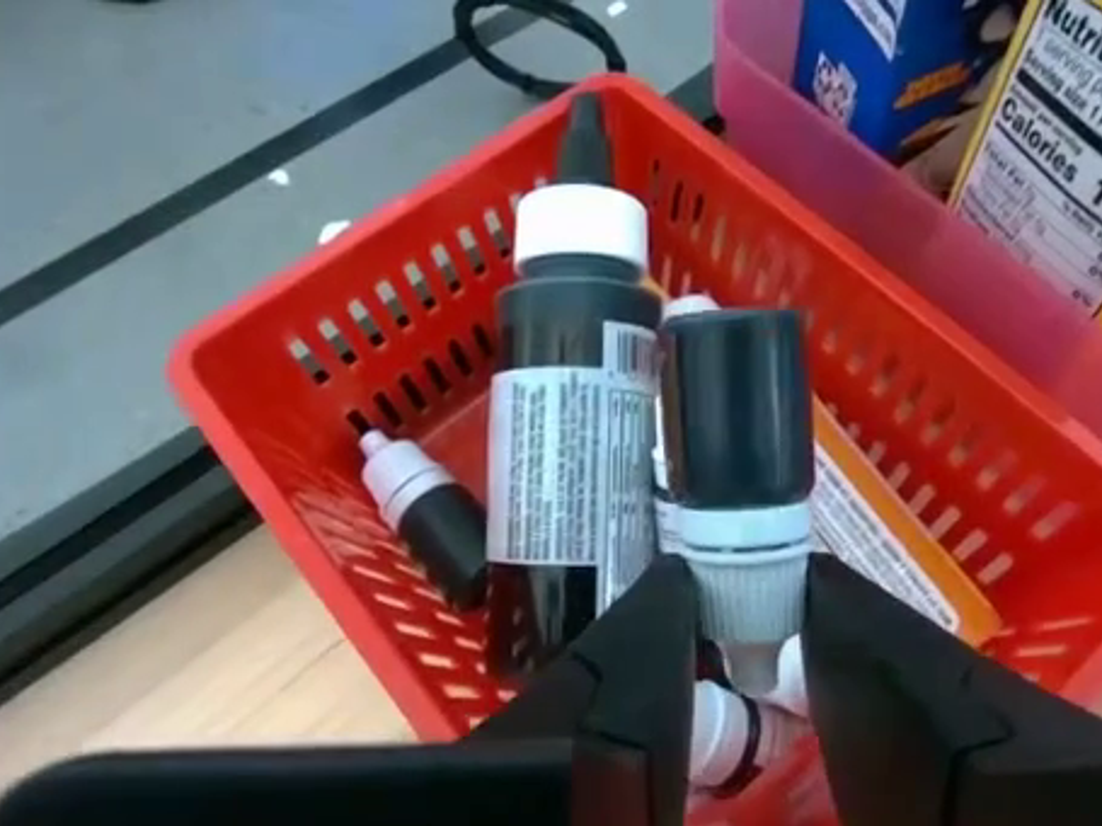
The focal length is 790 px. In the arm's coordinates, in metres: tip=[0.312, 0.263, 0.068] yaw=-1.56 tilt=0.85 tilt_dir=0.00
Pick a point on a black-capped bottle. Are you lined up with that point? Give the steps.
Black-capped bottle: pixel (735, 461)
Spot straight below the gripper: (742, 580)
Error right in the image ≈ -0.002 m
Error up in the image ≈ 0.008 m
Image right, in the arm's axes = (cos(yaw), sin(yaw)) = (cos(-1.56), sin(-1.56)) = (0.011, -1.000)
Image up, in the arm's axes = (-sin(yaw), cos(yaw)) = (1.000, 0.011)
Move = error right · image right + error up · image up = -0.002 · (0.011, -1.000) + 0.008 · (1.000, 0.011) = (0.008, 0.002) m
New position = tip + move = (0.312, 0.263) + (0.008, 0.002) = (0.320, 0.265) m
Length of the move = √(0.008² + 0.002²) = 0.008 m
Lined up (within 0.02 m)? 0.008 < 0.02, so yes
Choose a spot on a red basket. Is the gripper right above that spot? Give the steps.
Red basket: pixel (374, 364)
Spot straight below the gripper: (742, 580)
Error right in the image ≈ -0.074 m
Error up in the image ≈ 0.063 m
Image right, in the arm's axes = (cos(yaw), sin(yaw)) = (cos(-1.56), sin(-1.56)) = (0.011, -1.000)
Image up, in the arm's axes = (-sin(yaw), cos(yaw)) = (1.000, 0.011)
Move = error right · image right + error up · image up = -0.074 · (0.011, -1.000) + 0.063 · (1.000, 0.011) = (0.062, 0.075) m
New position = tip + move = (0.312, 0.263) + (0.062, 0.075) = (0.374, 0.338) m
Length of the move = √(0.062² + 0.075²) = 0.097 m
Lined up (within 0.02 m)? 0.097 ≥ 0.02, so no
